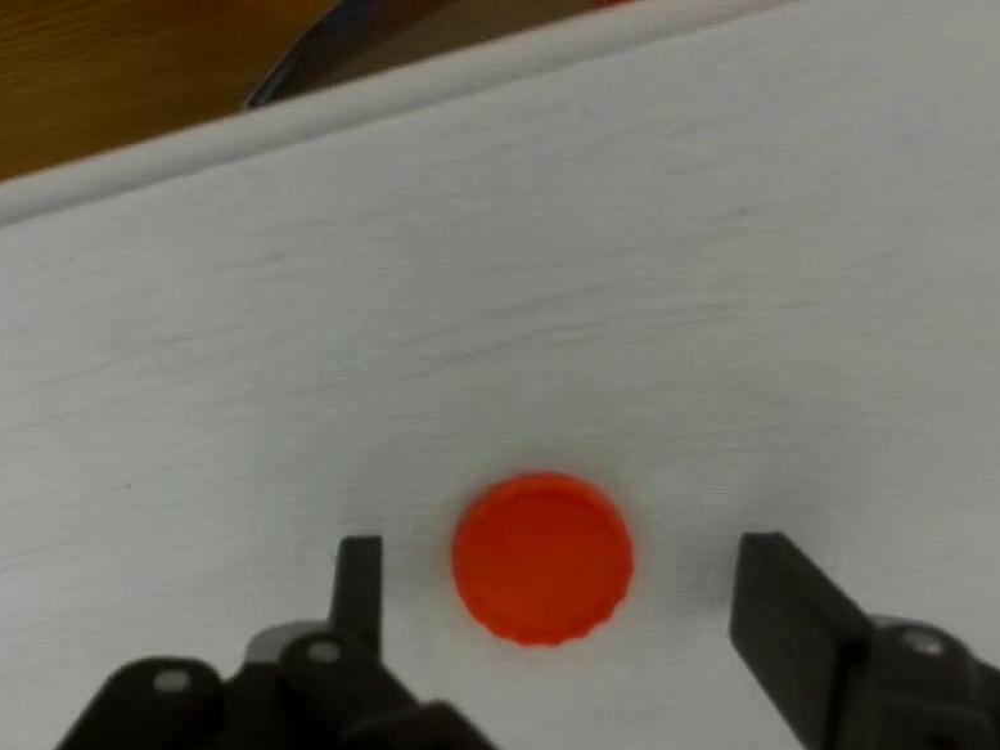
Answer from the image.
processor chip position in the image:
processor chip not visible
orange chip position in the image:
<541, 558>
